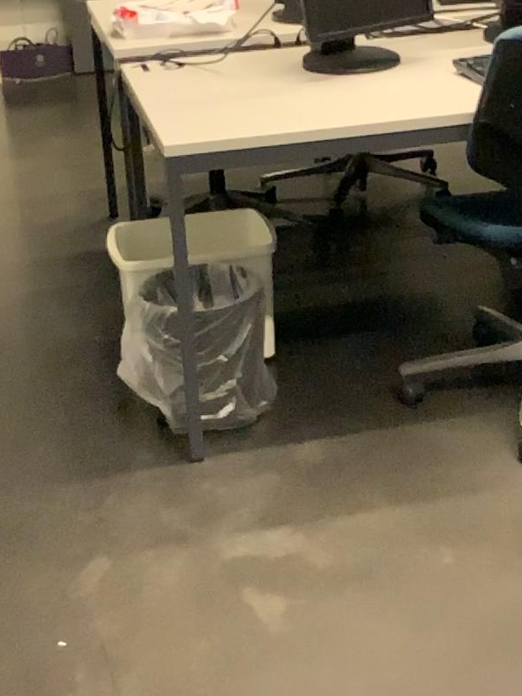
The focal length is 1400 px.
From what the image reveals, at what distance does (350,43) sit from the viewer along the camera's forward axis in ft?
11.3

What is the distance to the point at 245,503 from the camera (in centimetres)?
296

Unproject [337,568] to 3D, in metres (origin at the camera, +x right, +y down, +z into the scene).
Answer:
(0.15, 0.41, 2.71)

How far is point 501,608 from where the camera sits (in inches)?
101

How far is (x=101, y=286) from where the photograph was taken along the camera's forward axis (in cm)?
411

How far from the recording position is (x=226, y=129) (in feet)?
9.65

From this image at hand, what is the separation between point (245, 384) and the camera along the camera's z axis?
324cm

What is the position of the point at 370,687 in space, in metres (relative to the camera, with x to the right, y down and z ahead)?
(0.18, 0.55, 2.38)

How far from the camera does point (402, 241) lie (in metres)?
4.26

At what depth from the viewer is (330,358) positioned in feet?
11.7

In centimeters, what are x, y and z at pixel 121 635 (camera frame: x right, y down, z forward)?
(-25, 50, 256)

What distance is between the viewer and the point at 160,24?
3.79 m
